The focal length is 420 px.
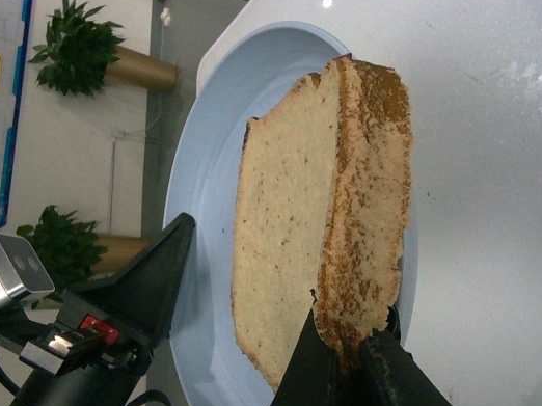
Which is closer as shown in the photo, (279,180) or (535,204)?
(279,180)

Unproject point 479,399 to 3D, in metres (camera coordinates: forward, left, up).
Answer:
(0.368, -0.192, -0.181)

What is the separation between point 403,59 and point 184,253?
0.358 m

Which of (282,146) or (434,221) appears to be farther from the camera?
(434,221)

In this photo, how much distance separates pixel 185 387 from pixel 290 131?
181mm

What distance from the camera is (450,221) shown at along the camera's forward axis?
40.9 centimetres

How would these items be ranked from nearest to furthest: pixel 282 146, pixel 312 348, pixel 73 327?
1. pixel 312 348
2. pixel 282 146
3. pixel 73 327

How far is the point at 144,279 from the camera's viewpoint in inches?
10.09

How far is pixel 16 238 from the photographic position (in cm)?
28.0

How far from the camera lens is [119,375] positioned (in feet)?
0.813

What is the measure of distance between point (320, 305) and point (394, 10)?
0.508 meters

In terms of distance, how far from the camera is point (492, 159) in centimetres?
37.8

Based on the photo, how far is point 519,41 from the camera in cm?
36.7

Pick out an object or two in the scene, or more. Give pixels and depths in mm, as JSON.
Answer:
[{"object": "bread", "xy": [307, 215], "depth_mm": 116}, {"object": "plate", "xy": [209, 162], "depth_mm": 274}]

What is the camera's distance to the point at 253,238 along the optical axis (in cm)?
16.8

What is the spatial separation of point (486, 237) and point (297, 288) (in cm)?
31.8

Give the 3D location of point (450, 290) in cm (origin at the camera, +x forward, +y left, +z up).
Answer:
(40.3, -17.9, -8.7)

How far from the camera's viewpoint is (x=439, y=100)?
43.2cm
